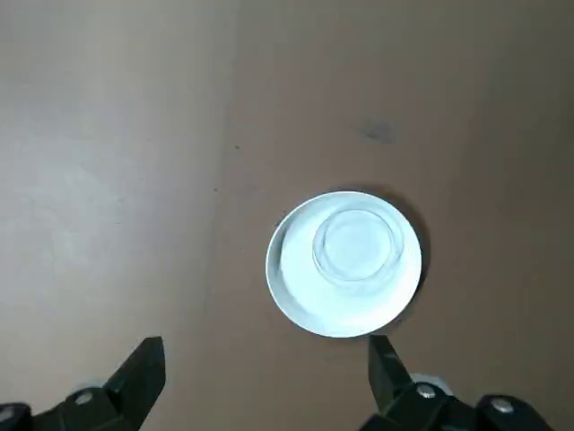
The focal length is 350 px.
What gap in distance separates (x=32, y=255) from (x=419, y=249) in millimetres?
474

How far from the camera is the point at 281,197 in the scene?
0.41 m

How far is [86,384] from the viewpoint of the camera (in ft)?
1.56

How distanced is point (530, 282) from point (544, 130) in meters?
0.18

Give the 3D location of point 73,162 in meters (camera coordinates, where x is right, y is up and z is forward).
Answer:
(-0.251, 0.064, 0.404)

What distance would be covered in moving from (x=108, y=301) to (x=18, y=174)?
18.6 cm

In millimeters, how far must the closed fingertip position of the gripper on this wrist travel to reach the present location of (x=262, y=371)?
348

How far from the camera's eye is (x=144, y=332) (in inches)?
17.92

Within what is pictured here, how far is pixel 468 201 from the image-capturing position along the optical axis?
40.8cm

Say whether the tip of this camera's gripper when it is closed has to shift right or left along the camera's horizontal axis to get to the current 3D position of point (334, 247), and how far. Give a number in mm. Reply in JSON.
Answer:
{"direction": "right", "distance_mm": 64}

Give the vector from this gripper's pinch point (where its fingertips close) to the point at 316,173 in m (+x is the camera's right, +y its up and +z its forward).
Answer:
(0.041, 0.105, 0.248)

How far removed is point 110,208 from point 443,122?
0.40 metres

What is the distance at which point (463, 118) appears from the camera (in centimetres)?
38.6

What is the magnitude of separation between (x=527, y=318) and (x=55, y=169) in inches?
24.12

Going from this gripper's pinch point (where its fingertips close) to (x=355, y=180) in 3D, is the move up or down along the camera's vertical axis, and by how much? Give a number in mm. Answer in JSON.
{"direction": "up", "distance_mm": 97}

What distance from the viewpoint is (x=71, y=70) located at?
0.38 m

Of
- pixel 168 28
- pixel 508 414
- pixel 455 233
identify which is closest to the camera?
pixel 508 414

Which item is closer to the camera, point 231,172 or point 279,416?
point 231,172

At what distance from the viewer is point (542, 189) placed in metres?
0.40

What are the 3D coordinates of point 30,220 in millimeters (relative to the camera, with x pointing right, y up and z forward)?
(-316, -4, 422)

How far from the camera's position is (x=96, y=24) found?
0.37m

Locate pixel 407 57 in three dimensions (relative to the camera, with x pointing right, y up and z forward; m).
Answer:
(0.129, 0.172, 0.373)

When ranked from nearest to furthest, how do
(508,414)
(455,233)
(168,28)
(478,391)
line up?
(508,414)
(168,28)
(455,233)
(478,391)

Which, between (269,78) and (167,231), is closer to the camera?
(269,78)

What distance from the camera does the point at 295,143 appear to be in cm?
39.6

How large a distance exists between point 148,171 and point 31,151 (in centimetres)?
13.8
